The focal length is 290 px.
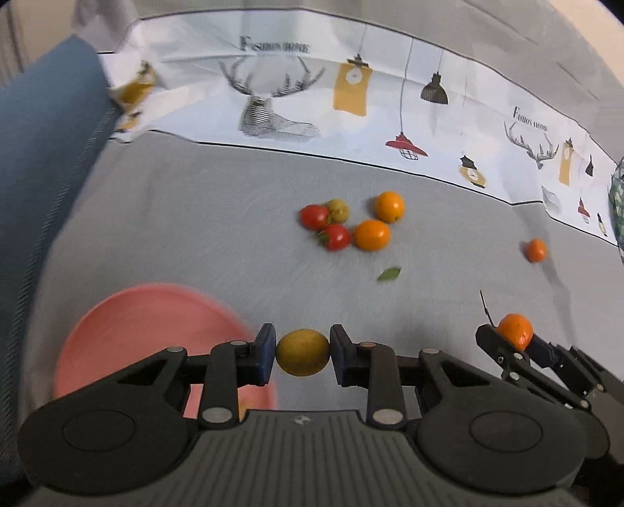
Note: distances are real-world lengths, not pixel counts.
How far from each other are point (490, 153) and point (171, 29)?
2.116ft

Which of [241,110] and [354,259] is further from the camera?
[241,110]

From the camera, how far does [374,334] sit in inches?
10.92

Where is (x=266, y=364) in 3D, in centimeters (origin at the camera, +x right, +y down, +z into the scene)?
(-1.5, 3.9, 10.5)

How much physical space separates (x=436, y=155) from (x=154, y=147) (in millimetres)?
454

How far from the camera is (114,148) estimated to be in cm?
33.5

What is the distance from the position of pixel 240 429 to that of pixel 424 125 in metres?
0.56

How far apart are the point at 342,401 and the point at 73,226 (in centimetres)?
33.7

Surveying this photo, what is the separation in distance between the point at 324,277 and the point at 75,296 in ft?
0.86

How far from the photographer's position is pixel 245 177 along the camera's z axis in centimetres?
35.3

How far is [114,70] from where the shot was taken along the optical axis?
29.7 cm

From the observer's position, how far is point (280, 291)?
28.6cm

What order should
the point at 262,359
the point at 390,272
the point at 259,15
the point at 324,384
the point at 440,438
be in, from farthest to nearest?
the point at 259,15 > the point at 390,272 > the point at 324,384 > the point at 262,359 > the point at 440,438

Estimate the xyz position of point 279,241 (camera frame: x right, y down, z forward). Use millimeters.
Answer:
(-28, -21, 316)

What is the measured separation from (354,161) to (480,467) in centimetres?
41.1

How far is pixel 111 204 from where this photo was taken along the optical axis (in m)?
0.28

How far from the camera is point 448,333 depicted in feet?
0.95

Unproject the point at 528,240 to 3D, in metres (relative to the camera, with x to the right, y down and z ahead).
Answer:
(0.389, -0.035, 0.394)

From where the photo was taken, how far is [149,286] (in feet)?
0.77

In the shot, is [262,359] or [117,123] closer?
[262,359]

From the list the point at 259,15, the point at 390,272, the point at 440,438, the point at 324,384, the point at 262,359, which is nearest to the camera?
the point at 440,438

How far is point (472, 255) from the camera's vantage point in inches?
13.88

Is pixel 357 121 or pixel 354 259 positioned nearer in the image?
pixel 354 259
